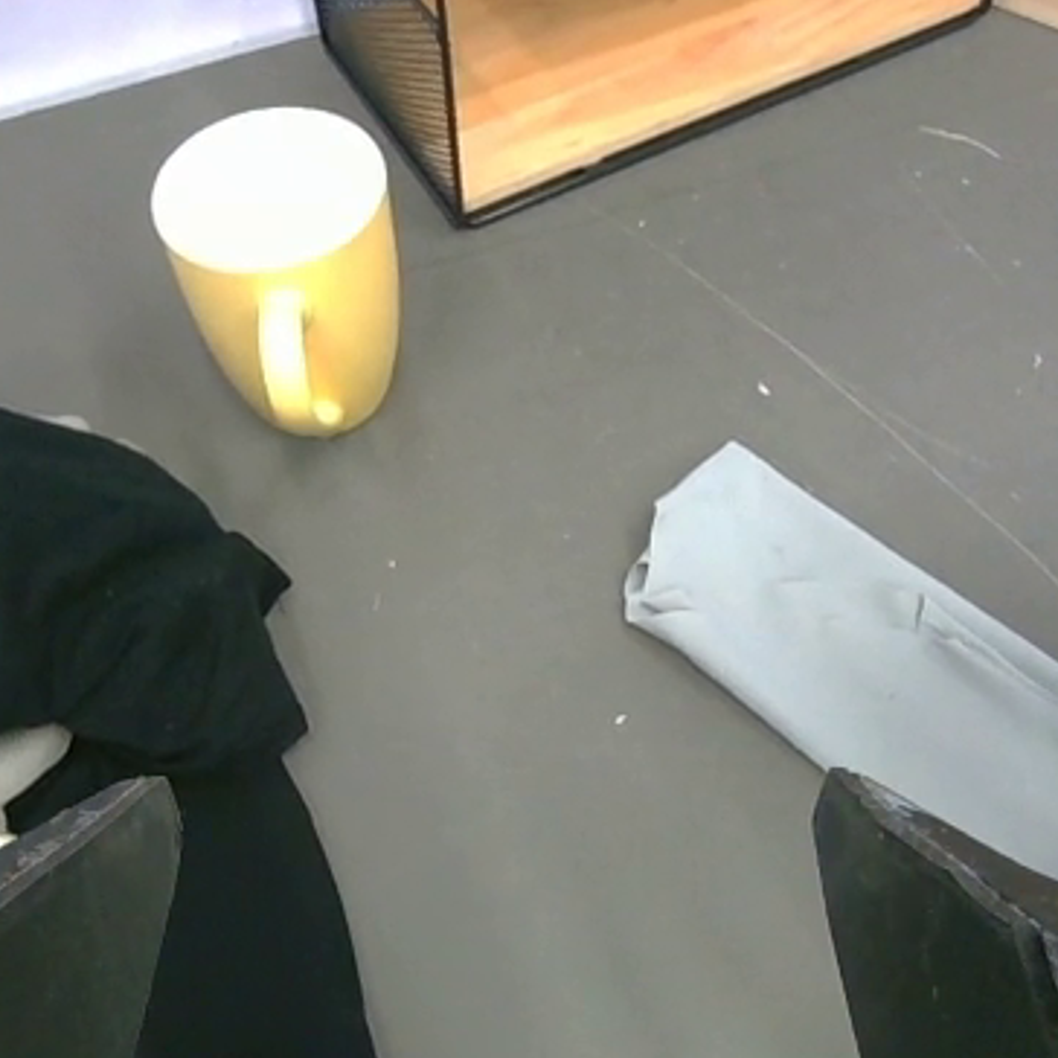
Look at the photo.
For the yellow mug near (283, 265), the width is 7.8 cm.
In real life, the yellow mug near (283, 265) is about 12.0 cm long.
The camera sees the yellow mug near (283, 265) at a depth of 36.9 cm.
